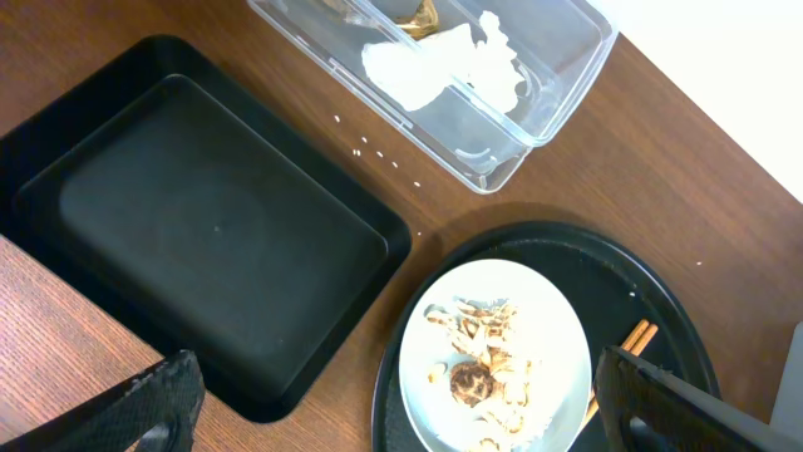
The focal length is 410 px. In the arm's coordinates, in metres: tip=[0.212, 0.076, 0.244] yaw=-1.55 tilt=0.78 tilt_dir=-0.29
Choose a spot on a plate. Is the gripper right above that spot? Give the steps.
Plate: pixel (551, 329)
Spot straight below the gripper: (311, 349)
Gap right in the picture ≈ 0.218 m
Gap up in the picture ≈ 0.018 m
Picture right, in the arm's axes = (cos(yaw), sin(yaw)) = (cos(-1.55), sin(-1.55)) = (0.021, -1.000)
Picture up, in the arm's axes = (-sin(yaw), cos(yaw)) = (1.000, 0.021)
Move = gap right * picture right + gap up * picture up = 0.218 * (0.021, -1.000) + 0.018 * (1.000, 0.021) = (0.023, -0.218) m
Goal = tip + move = (0.212, 0.076) + (0.023, -0.218) = (0.235, -0.142) m
Length of the move = sqrt(0.023^2 + (-0.218)^2) = 0.219 m
Lined up (within 0.02 m)? 0.219 >= 0.02, so no
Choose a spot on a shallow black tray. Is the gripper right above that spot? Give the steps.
Shallow black tray: pixel (188, 226)
Spot straight below the gripper: (311, 349)
Gap right in the picture ≈ -0.103 m
Gap up in the picture ≈ 0.094 m
Picture right, in the arm's axes = (cos(yaw), sin(yaw)) = (cos(-1.55), sin(-1.55)) = (0.021, -1.000)
Picture up, in the arm's axes = (-sin(yaw), cos(yaw)) = (1.000, 0.021)
Move = gap right * picture right + gap up * picture up = -0.103 * (0.021, -1.000) + 0.094 * (1.000, 0.021) = (0.092, 0.105) m
Goal = tip + move = (0.212, 0.076) + (0.092, 0.105) = (0.304, 0.181) m
Length of the move = sqrt(0.092^2 + 0.105^2) = 0.140 m
Lined up (within 0.02 m)? 0.140 >= 0.02, so no
